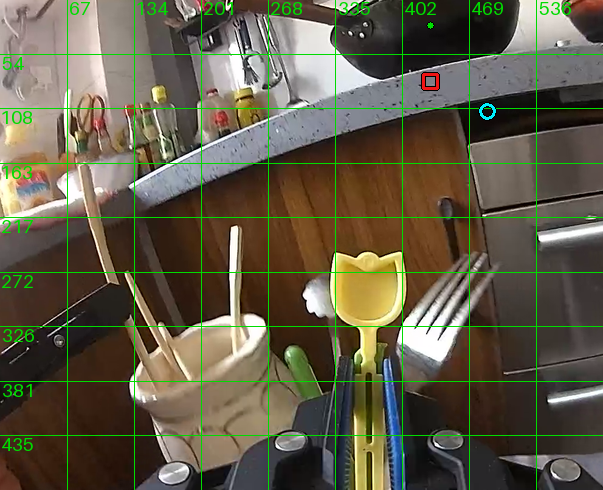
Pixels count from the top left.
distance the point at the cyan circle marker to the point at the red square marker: 91 millimeters
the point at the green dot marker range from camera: 476 millimeters
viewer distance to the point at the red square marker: 326 millimeters
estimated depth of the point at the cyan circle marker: 364 millimeters
